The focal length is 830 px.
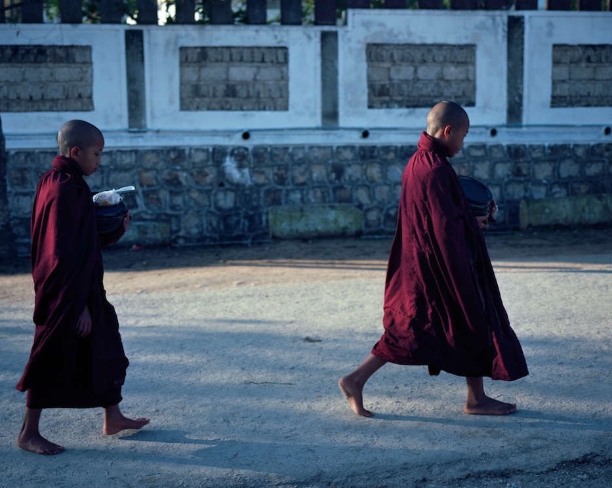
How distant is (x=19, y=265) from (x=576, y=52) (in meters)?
7.51

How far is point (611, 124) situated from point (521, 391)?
24.6 ft

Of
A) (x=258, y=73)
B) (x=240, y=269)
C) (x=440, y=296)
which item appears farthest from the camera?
(x=258, y=73)

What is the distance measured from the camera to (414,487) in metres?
3.51

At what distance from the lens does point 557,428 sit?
4.04 m

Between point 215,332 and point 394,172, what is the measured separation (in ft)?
17.0

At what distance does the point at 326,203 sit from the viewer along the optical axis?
34.6 ft

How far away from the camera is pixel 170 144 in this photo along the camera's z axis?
10.2 metres

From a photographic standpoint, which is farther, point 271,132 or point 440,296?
point 271,132

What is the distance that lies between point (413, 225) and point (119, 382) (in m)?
1.60

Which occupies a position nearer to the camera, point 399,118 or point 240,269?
point 240,269

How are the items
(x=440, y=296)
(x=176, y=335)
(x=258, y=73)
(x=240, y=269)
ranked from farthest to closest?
(x=258, y=73), (x=240, y=269), (x=176, y=335), (x=440, y=296)

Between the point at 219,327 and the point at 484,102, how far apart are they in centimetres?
605

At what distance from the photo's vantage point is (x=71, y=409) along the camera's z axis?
14.9 ft

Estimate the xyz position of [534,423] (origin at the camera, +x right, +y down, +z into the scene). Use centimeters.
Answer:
(115, 90, 412)

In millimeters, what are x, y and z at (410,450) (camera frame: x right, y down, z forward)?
(485, 959, 3842)

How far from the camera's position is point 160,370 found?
5183mm

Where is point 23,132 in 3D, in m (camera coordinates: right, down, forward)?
(-3.35, -1.32, 9.96)

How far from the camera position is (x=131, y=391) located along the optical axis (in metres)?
4.79

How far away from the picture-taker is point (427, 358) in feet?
13.1

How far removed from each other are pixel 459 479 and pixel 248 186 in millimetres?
7145

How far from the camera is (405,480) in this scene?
3559mm

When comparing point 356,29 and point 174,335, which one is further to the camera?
point 356,29
